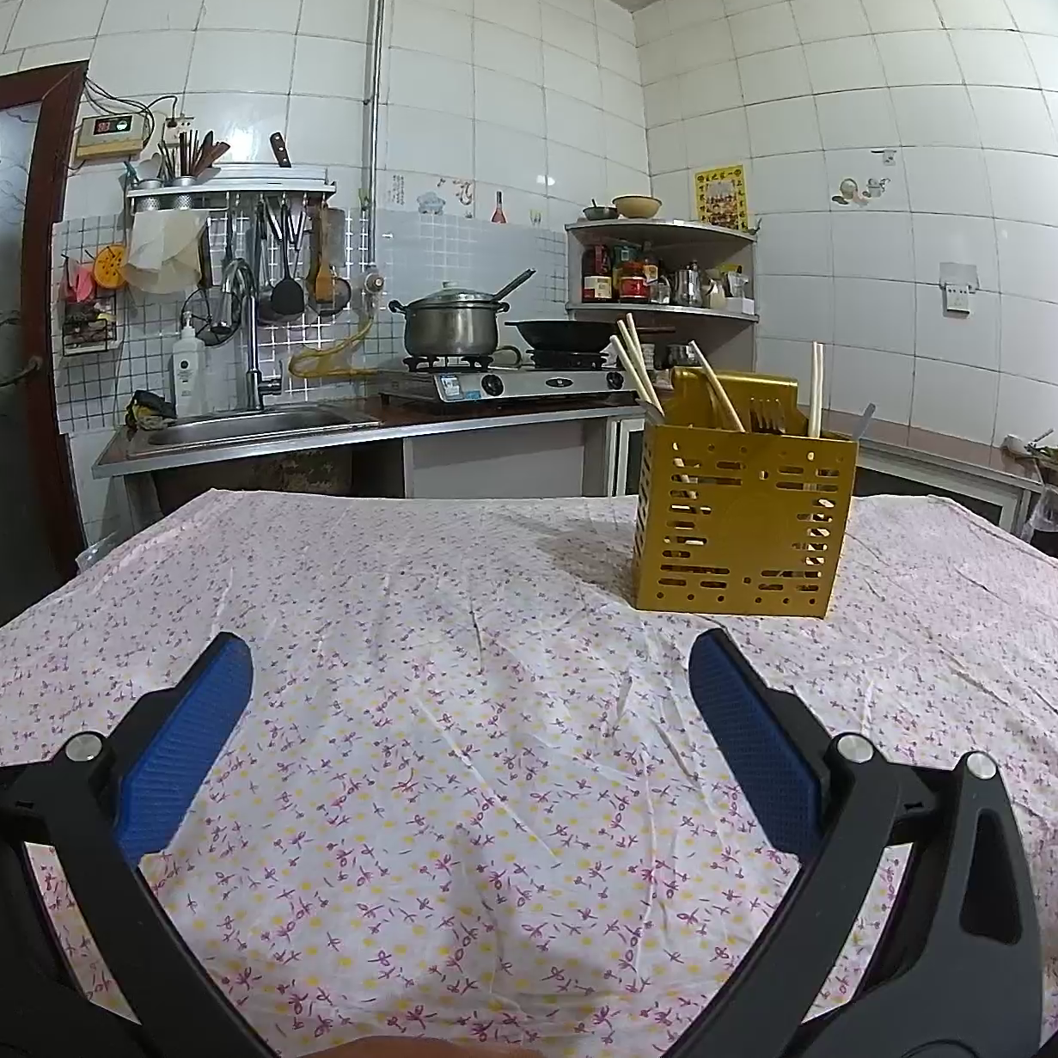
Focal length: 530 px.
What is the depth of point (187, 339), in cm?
125.1
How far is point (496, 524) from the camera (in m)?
0.512
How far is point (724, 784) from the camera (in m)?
0.191
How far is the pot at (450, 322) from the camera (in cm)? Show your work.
Physical span ≈ 17.6 cm
Opposite edges: (461, 289), (472, 356)
Span in the image = sqrt((472 - 461)^2 + (356 - 289)^2) = 68 px
Distance from the camera = focal length * physical span / span in the image = 530 * 17.6 / 68 = 137.2 cm
